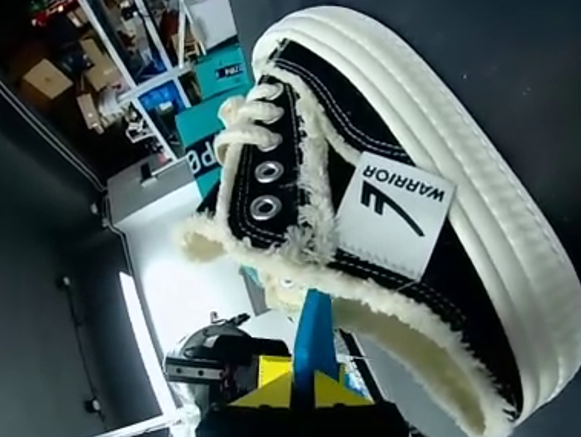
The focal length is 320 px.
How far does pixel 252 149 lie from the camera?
13.7 centimetres

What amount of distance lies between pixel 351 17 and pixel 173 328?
3.68 m

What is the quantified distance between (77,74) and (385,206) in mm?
3064

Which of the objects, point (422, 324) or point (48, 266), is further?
point (48, 266)

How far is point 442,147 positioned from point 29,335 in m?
3.50

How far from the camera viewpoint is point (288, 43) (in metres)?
0.16

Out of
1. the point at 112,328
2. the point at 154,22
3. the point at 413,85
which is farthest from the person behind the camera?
the point at 112,328

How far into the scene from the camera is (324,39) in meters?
0.14

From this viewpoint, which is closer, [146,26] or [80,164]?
[146,26]

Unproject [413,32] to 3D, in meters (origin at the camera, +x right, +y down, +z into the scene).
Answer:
(0.052, -0.082, 0.117)

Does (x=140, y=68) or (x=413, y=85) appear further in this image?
(x=140, y=68)

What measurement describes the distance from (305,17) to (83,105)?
3002 millimetres

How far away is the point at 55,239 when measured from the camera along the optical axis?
10.320 ft

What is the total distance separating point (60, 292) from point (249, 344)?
149.25 inches

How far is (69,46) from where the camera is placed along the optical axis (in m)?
1.90

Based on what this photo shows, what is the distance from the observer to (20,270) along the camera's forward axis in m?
2.38

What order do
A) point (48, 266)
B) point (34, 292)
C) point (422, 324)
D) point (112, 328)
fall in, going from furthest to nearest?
point (112, 328), point (48, 266), point (34, 292), point (422, 324)

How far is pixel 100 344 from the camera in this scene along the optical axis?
309.4cm

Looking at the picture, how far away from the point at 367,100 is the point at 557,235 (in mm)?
90

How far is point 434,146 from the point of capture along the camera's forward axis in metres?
0.10

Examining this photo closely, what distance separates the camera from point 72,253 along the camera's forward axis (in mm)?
3434

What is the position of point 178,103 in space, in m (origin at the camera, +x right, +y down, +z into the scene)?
(-1.158, -1.213, 3.071)

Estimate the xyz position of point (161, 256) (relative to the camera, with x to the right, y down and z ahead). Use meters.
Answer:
(-1.529, 0.432, 3.595)
